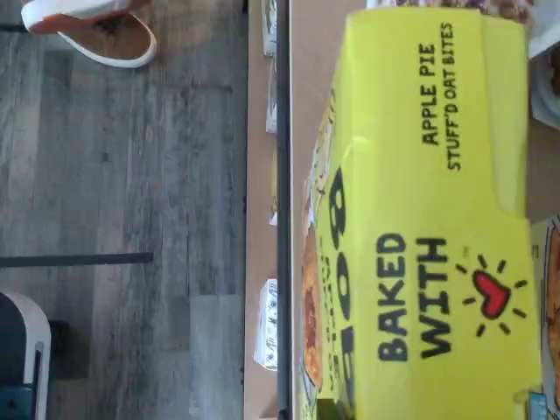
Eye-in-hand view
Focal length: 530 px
The depth of the spot at (x=162, y=95) is 1070 millimetres.
The depth of the spot at (x=166, y=318) is 973 millimetres.
The depth of the spot at (x=81, y=304) is 960 millimetres.
